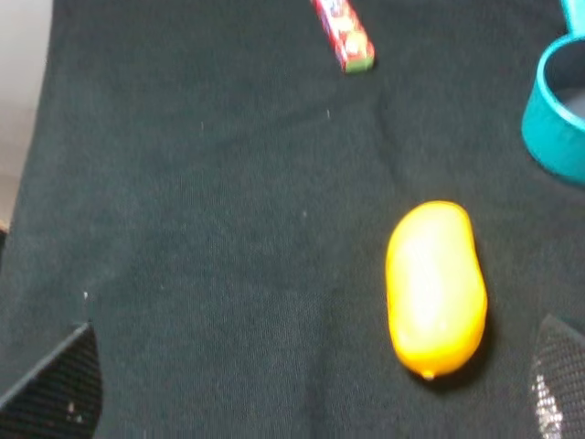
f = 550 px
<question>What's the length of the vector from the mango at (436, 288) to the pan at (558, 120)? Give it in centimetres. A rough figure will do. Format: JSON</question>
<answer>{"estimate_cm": 16}</answer>
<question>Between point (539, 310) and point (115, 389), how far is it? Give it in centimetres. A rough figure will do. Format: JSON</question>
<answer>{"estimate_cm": 28}</answer>
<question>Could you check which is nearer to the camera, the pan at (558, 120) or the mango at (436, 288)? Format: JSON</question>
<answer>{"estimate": "mango"}</answer>
